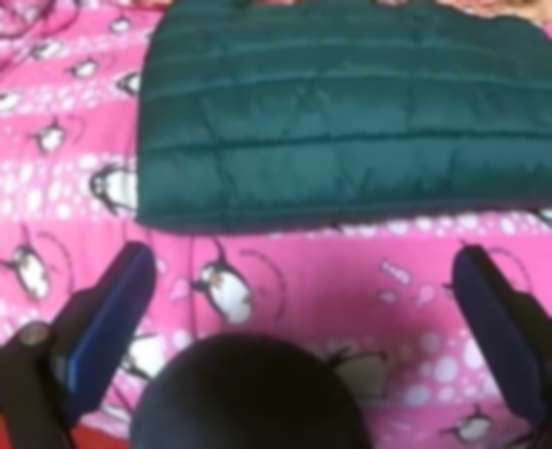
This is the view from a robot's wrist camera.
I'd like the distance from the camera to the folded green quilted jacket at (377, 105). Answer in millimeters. 258
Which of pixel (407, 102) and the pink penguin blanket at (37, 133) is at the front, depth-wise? pixel (407, 102)
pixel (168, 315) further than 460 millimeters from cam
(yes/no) No
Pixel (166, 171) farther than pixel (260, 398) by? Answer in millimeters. 49
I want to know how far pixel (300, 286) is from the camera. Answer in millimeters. 294
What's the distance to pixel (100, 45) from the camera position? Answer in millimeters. 498
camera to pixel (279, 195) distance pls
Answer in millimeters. 267
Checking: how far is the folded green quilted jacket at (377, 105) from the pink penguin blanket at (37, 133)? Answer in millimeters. 331
